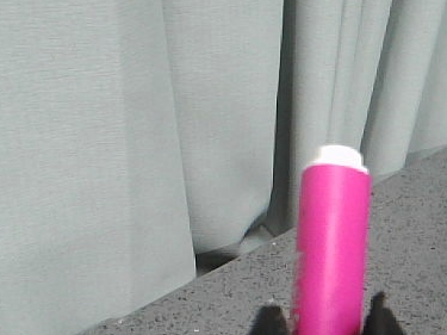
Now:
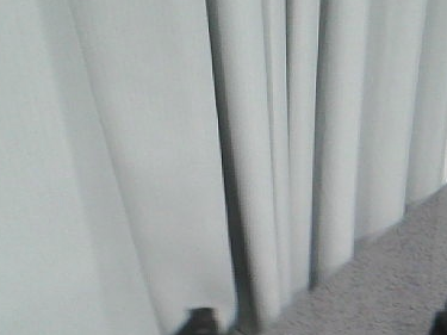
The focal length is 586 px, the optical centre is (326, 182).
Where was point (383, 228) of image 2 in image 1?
[440, 145]
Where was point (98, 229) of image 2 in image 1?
[131, 49]
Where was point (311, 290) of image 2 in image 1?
hidden
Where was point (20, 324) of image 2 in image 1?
[26, 146]
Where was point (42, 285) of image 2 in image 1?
[56, 102]
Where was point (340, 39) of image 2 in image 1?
out of view
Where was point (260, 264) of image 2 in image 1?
[305, 152]
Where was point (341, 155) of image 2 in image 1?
[413, 46]
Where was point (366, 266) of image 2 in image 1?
[418, 179]
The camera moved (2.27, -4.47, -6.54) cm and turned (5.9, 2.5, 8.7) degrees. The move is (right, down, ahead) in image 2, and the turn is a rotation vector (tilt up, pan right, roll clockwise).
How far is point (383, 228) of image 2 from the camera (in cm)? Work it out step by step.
Match in image 1: (440, 145)
Lens distortion: small
Corrected for the turn = (440, 145) rotated by (-5.9, -2.5, -8.7) degrees = (411, 191)
Disparity in y = 191 − 228 = -37 px
Pixels from centre = 191 − 182 = 9 px
Depth = (focal length × move down − pixels from centre × move ahead) / disparity = (586 × (-4.47) − 9 × (-6.54)) / (-37) = (-2619.42 − (-58.86)) / (-37) = -2560.56 / (-37) = 69.2 cm
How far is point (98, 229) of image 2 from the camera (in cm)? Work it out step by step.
Match in image 1: (131, 49)
Lens distortion: small
Corrected for the turn = (131, 49) rotated by (-5.9, -2.5, -8.7) degrees = (92, 142)
Disparity in y = 142 − 229 = -87 px
Pixels from centre = 142 − 182 = -40 px
Depth = (focal length × move down − pixels from centre × move ahead) / disparity = (586 × (-4.47) − (-40) × (-6.54)) / (-87) = (-2619.42 − 261.6) / (-87) = -2881.02 / (-87) = 33.1 cm
